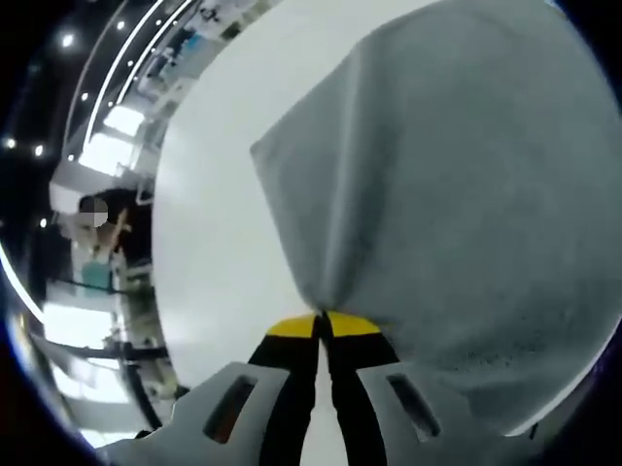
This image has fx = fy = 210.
Query: The towel at (466, 195) is how far from the camera?
Result: 10.5 cm
Query: The point at (241, 377) is how far from the camera?
Result: 5.4 cm
Query: The point at (328, 92) is how far from the camera?
Result: 18.0 cm
Query: The point at (361, 186) is how far from the camera?
Result: 14.2 cm
Query: The point at (201, 207) is how far from the camera?
Result: 26.8 cm
Query: The point at (486, 199) is how far from the camera?
Result: 9.6 cm
